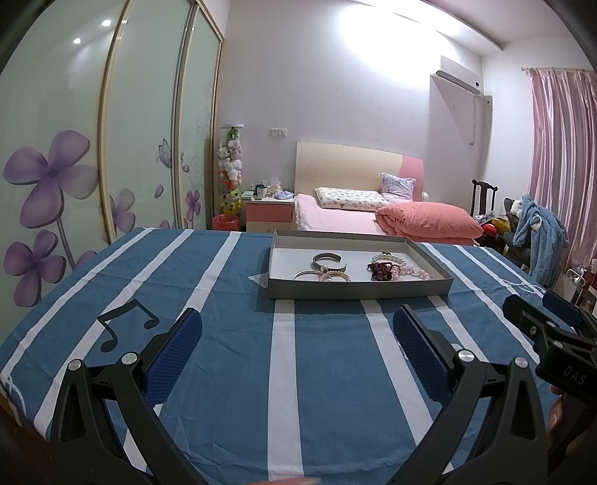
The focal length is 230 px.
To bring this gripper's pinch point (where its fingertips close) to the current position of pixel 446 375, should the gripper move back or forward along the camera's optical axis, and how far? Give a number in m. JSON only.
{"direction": "back", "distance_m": 0.077}

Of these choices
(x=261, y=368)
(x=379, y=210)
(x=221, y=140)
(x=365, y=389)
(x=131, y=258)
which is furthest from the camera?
(x=221, y=140)

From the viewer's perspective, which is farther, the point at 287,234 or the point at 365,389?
the point at 287,234

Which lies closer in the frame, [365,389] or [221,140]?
[365,389]

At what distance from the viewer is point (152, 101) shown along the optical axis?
0.936 m

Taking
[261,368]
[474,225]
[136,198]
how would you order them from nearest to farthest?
1. [261,368]
2. [136,198]
3. [474,225]

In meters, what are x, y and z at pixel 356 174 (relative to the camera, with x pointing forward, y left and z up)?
(2.270, -0.612, 0.704)

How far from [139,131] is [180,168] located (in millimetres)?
535

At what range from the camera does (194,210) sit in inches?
72.07

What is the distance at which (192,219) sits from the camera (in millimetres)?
1799

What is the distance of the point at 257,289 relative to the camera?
0.345 meters

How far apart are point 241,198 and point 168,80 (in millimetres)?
1315

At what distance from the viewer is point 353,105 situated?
206.1cm

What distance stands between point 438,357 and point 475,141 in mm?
3501

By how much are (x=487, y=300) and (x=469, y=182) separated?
3.019 m

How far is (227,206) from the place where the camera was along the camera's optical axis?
2174mm

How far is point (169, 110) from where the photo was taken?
116.6 centimetres

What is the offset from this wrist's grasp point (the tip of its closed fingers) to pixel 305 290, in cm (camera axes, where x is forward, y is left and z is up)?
(19.1, -1.1, -3.3)

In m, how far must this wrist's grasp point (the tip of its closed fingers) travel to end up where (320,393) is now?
0.126

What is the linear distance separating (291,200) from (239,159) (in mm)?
652

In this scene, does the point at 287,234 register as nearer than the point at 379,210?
Yes

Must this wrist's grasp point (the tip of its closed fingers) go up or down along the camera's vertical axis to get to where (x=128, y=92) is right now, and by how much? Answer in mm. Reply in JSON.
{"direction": "up", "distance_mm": 760}

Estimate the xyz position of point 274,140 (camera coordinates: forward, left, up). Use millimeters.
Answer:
(2168, 242, 1026)

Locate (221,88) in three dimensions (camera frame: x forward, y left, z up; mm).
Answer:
(1900, 797, 1596)

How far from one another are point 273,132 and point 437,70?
2197mm

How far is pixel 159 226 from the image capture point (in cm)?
128.1

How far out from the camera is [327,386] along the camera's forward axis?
7.67 inches
